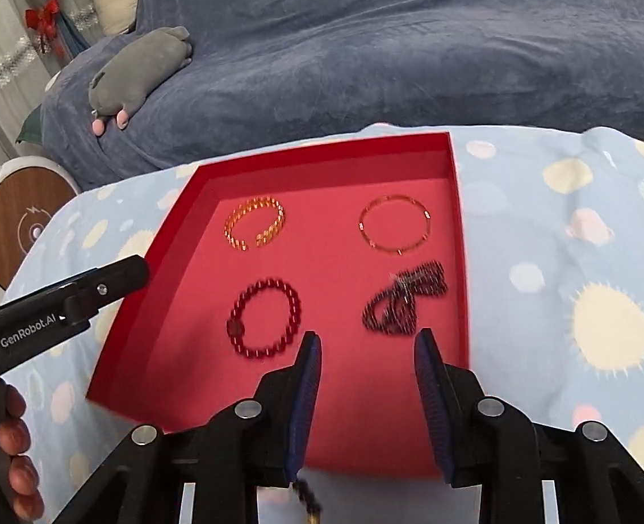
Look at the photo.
Q1. For the log: distance between the surface at (196, 364) and the surface at (254, 178), in inches? Answer in JSON.
A1. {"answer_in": 7.0}

Q2. I'd like the distance from the camera to the surface at (577, 262). Give it in inches. Answer in JSON.
A2. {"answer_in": 7.7}

Q3. Give the depth of the surface at (540, 105) relative to the camera. Give it in inches. Answer in JSON.
A3. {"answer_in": 23.5}

Q4. Is the surface at (477, 6) at a shallower depth than the surface at (196, 364)? Answer in JSON.
A4. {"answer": false}

Q5. From where this photo was taken, how far away is the surface at (416, 485), in inches? Answer in JSON.
A5. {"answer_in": 6.0}

Q6. Which of these is closer to the viewer: the surface at (276, 312) or the surface at (254, 178)? Answer in JSON.
A6. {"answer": "surface at (276, 312)"}

